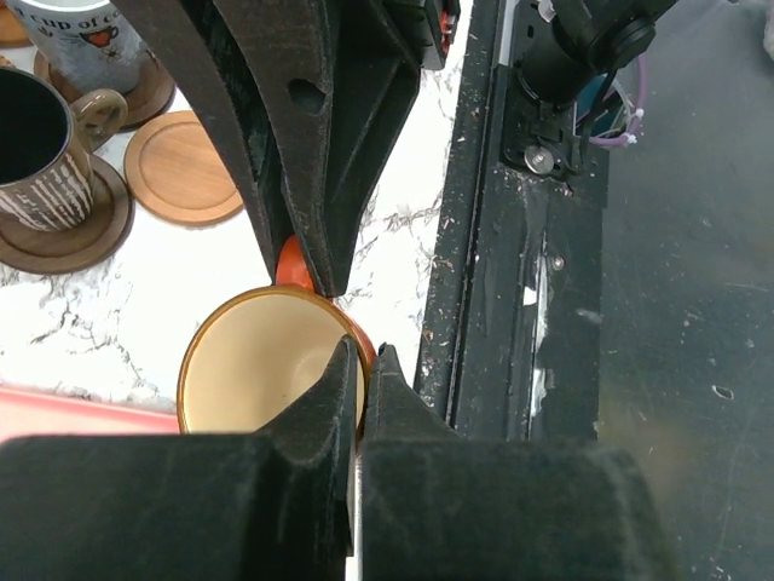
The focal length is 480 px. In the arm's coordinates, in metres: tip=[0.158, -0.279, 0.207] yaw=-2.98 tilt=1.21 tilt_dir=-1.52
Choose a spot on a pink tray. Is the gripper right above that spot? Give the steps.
Pink tray: pixel (28, 412)
Going straight down, the gripper lands at: (307, 409)
Error right in the picture ~ -0.162 m
Error up in the picture ~ -0.006 m
Picture right, in the arm's axes = (cos(yaw), sin(yaw)) = (cos(-2.98), sin(-2.98)) = (-0.987, -0.161)
Picture up, in the arm's axes = (-sin(yaw), cos(yaw)) = (0.161, -0.987)
Move = error right * picture right + error up * picture up = -0.162 * (-0.987, -0.161) + (-0.006) * (0.161, -0.987) = (0.159, 0.032) m
New position = tip + move = (0.158, -0.279) + (0.159, 0.032) = (0.317, -0.247) m
Length of the move = sqrt(0.159**2 + 0.032**2) = 0.162 m
Lined up (within 0.02 m)? 0.162 >= 0.02, so no
